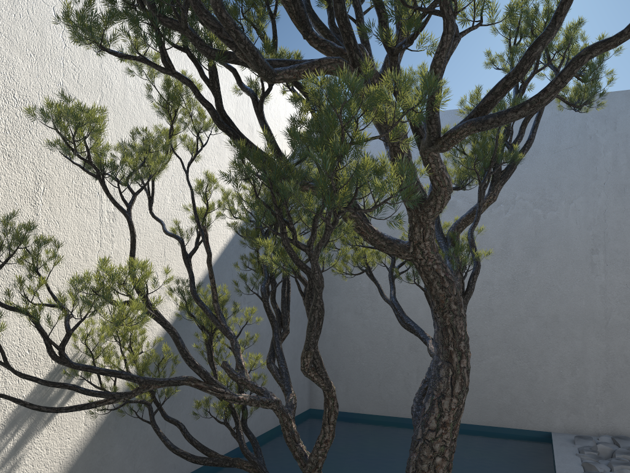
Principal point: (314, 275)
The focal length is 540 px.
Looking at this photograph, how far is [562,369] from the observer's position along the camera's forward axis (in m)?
4.44

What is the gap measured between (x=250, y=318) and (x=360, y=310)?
2.32 m

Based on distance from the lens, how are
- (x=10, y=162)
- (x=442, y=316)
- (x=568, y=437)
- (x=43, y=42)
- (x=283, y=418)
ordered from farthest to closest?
(x=568, y=437) > (x=43, y=42) > (x=10, y=162) > (x=283, y=418) > (x=442, y=316)

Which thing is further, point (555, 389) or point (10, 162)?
point (555, 389)

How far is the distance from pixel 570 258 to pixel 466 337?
2934 mm

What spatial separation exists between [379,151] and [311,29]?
3398 millimetres

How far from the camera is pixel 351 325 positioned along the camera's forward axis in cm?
513

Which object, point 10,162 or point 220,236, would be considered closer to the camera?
point 10,162

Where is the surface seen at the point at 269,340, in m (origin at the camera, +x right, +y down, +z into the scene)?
(-0.37, 0.53, 4.47)

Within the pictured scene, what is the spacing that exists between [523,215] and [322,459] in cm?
330

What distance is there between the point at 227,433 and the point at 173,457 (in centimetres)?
62

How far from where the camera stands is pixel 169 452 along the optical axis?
10.6 feet

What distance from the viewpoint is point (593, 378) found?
4.36 metres

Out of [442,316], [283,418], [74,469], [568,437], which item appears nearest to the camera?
[442,316]

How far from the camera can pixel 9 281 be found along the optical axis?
7.39ft

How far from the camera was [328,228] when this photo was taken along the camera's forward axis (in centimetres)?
139

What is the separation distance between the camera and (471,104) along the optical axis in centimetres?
230

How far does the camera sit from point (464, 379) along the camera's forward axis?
1.91m

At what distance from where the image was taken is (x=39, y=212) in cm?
239

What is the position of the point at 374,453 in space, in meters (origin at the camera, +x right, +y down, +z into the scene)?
(0.44, 1.31, 4.02)

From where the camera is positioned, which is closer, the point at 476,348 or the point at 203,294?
the point at 203,294

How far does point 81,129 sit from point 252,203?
54 centimetres

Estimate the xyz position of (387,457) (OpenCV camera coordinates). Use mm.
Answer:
(521, 1308, 3919)
